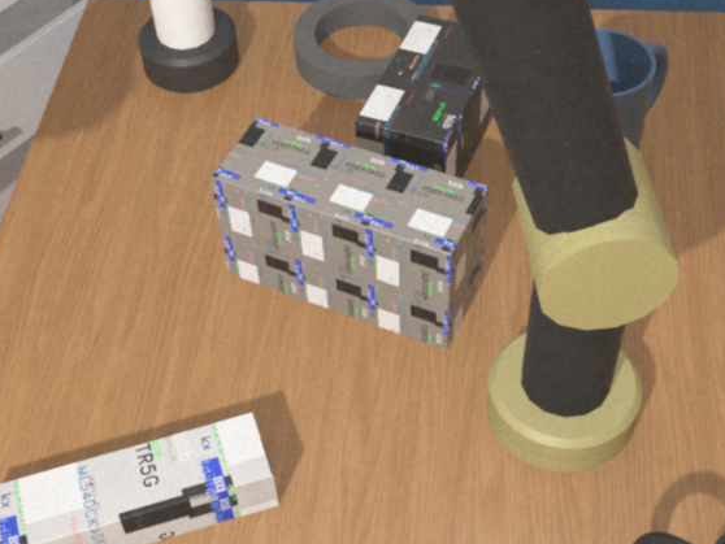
what depth is the box located at (428, 101) at
Use cm. Digits only.
Answer: 83.3
In the actual world, the point at (659, 321) is how far from the box located at (428, 101), in cm? Digits only.
Answer: 21.8
dist the point at (121, 512) to the point at (303, 94), in cm? Digits only.
Answer: 40.9
How much is the distance from the point at (215, 287) to the point at (61, 526), in cm? Digits only.
Answer: 22.0
